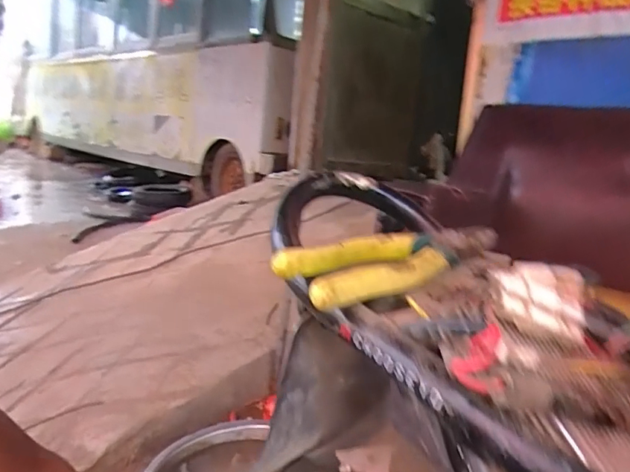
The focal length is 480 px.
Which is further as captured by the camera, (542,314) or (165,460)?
(165,460)

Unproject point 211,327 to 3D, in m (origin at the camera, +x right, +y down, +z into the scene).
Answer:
(-0.300, 0.265, 1.401)

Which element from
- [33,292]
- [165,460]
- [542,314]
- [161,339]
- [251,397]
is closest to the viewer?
[542,314]

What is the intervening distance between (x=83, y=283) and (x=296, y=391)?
167.5 cm

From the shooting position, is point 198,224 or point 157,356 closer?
point 157,356

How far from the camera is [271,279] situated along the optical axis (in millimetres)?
1546

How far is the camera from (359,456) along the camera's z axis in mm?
399

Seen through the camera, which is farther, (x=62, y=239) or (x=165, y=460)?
(x=62, y=239)

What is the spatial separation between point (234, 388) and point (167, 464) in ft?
0.975

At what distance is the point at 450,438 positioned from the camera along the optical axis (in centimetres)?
20.9

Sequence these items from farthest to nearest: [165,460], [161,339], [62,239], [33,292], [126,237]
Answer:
[62,239], [126,237], [33,292], [161,339], [165,460]

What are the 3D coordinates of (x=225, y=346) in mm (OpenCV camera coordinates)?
(-238, 294, 1278)

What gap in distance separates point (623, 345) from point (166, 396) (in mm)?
1058

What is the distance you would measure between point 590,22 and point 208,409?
65.97 inches

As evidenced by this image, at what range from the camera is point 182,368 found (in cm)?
118.5

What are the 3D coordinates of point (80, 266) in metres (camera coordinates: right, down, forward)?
(-0.917, 0.118, 1.879)

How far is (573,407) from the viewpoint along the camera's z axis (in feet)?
0.631

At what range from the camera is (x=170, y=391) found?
110.0 cm

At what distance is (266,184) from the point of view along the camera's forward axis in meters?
2.648

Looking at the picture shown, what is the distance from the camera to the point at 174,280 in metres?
1.725

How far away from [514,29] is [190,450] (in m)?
1.783

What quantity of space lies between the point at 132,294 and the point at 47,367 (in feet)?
1.340

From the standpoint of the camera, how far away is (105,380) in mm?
1185
